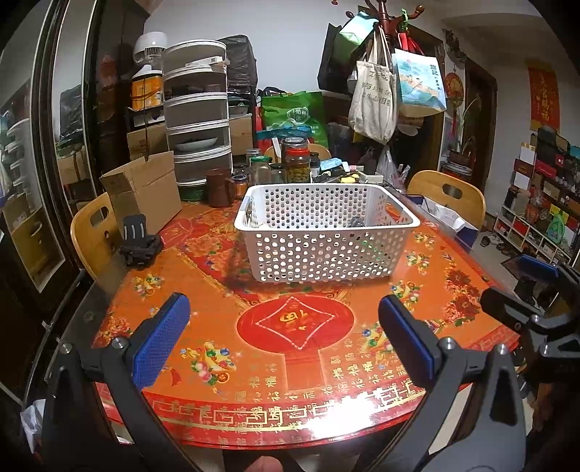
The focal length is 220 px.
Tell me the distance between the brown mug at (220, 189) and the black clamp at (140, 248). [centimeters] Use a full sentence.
The direct distance between the brown mug at (220, 189) and the black clamp at (140, 248) works out to 32.7 cm.

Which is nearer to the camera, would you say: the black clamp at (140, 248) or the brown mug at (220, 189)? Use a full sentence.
Looking at the black clamp at (140, 248) and the brown mug at (220, 189), the camera sits closer to the black clamp.

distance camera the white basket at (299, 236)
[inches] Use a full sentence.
Measured from the camera, the white basket at (299, 236) is 12.6 in away.

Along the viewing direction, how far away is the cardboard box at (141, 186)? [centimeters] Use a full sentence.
From the viewpoint of this photo, the cardboard box at (141, 186) is 47.0 cm away.

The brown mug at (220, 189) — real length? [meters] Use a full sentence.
A ruler laid along the brown mug at (220, 189) would read about 0.123 m.

